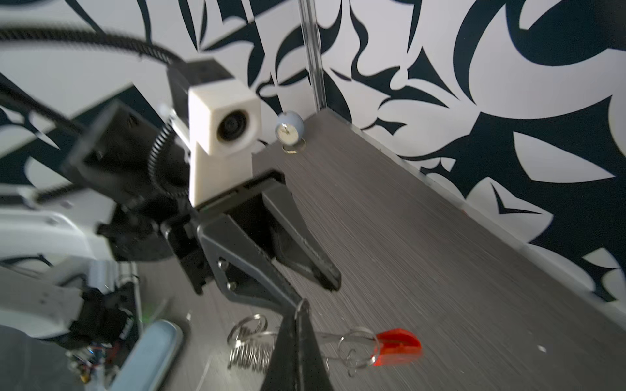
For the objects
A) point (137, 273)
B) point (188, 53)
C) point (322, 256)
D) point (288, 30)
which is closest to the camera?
point (322, 256)

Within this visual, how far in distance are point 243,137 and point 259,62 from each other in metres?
0.599

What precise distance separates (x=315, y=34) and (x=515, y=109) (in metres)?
0.522

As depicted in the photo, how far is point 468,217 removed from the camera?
0.459 m

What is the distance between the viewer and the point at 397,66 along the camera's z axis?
47.2 cm

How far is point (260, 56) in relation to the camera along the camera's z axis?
618 mm

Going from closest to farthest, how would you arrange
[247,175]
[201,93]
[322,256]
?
[201,93]
[322,256]
[247,175]

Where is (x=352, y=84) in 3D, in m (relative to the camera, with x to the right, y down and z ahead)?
(0.153, -0.303, 0.623)

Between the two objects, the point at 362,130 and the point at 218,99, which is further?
the point at 362,130

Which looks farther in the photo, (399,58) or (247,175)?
(399,58)

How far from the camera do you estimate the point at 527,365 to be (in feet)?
1.070

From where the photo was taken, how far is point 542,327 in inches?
13.55

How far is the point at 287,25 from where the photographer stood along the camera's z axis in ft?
1.995

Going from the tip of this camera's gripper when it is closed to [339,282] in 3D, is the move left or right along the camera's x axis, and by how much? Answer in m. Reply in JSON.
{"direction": "right", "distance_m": 0.026}

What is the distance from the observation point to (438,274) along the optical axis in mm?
414

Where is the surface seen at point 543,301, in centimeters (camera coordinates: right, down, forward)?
(40.4, 15.9, 36.0)

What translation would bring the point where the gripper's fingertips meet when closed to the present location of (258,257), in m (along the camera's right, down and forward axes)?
(-0.023, -0.018, 0.035)

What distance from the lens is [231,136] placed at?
0.125 m

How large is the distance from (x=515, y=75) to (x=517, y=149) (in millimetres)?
112

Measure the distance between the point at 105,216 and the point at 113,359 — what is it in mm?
430

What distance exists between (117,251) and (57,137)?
479mm

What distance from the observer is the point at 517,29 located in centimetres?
29.0

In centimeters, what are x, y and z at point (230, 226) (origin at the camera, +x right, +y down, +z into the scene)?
(-4.4, 1.7, 14.1)

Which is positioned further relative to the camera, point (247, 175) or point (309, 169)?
point (309, 169)

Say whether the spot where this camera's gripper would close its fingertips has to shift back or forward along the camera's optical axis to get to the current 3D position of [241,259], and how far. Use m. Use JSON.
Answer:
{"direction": "forward", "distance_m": 0.033}

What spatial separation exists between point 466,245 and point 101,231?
567mm

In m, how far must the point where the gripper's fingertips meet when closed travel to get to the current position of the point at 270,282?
0.032
